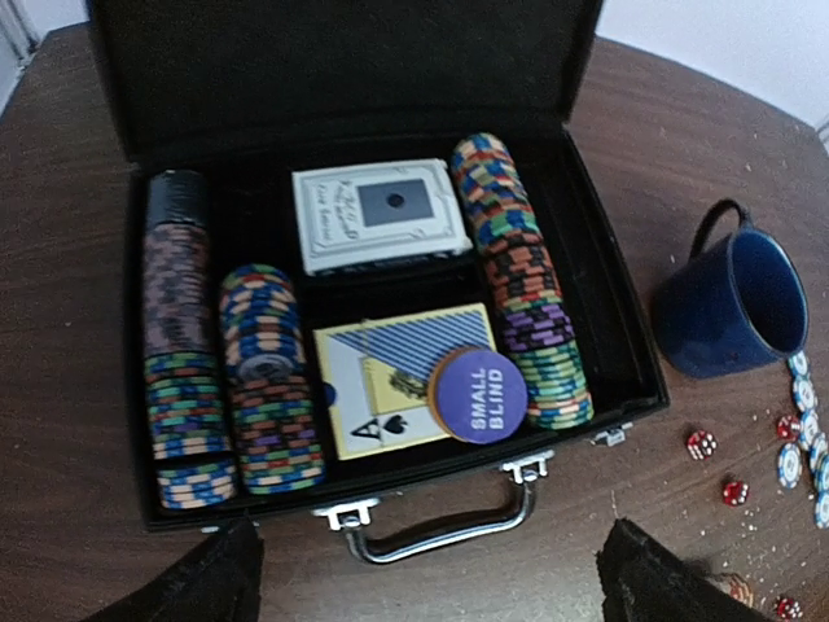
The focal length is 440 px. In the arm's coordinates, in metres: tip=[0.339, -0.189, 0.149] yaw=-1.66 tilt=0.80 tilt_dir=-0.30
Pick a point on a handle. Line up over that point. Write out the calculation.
Handle: at (723, 206)
Going straight down, the gripper lands at: (377, 507)
Gap right in the picture: about 0.227 m
Gap up in the picture: about 0.186 m
Picture right, in the arm's axes = (cos(yaw), sin(yaw)) = (cos(-1.66), sin(-1.66)) = (-0.089, -0.996)
Picture up, in the arm's axes = (-sin(yaw), cos(yaw)) = (0.996, -0.089)
Move = gap right * picture right + gap up * picture up = 0.227 * (-0.089, -0.996) + 0.186 * (0.996, -0.089) = (0.165, -0.243) m
Goal = tip + move = (0.339, -0.189) + (0.165, -0.243) = (0.504, -0.432) m
Distance to move = sqrt(0.165^2 + (-0.243)^2) = 0.294 m
Lined up before the move (within 0.02 m)? 0.294 >= 0.02, so no
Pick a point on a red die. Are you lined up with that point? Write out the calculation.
Red die: at (735, 491)
Going straight down, the gripper lands at: (377, 507)
Gap right in the picture: about 0.260 m
Gap up in the picture: about -0.012 m, after correcting for the viewing angle (in raw pixels, the point is above the landing spot)
Picture right, in the arm's axes = (cos(yaw), sin(yaw)) = (cos(-1.66), sin(-1.66)) = (-0.089, -0.996)
Picture up, in the arm's axes = (-sin(yaw), cos(yaw)) = (0.996, -0.089)
Move = gap right * picture right + gap up * picture up = 0.260 * (-0.089, -0.996) + (-0.012) * (0.996, -0.089) = (-0.035, -0.258) m
Goal = tip + move = (0.339, -0.189) + (-0.035, -0.258) = (0.304, -0.447) m
Distance to move = sqrt((-0.035)^2 + (-0.258)^2) = 0.260 m
Lined up (within 0.02 m)? 0.260 >= 0.02, so no
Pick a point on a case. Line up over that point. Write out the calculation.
Case: at (242, 91)
Going straight down, the gripper lands at: (377, 507)
Gap right in the picture: about -0.095 m
Gap up in the picture: about 0.213 m
Picture right, in the arm's axes = (cos(yaw), sin(yaw)) = (cos(-1.66), sin(-1.66)) = (-0.089, -0.996)
Picture up, in the arm's axes = (-sin(yaw), cos(yaw)) = (0.996, -0.089)
Move = gap right * picture right + gap up * picture up = -0.095 * (-0.089, -0.996) + 0.213 * (0.996, -0.089) = (0.221, 0.076) m
Goal = tip + move = (0.339, -0.189) + (0.221, 0.076) = (0.560, -0.113) m
Distance to move = sqrt(0.221^2 + 0.076^2) = 0.234 m
Lined up before the move (within 0.02 m)? 0.234 >= 0.02, so no
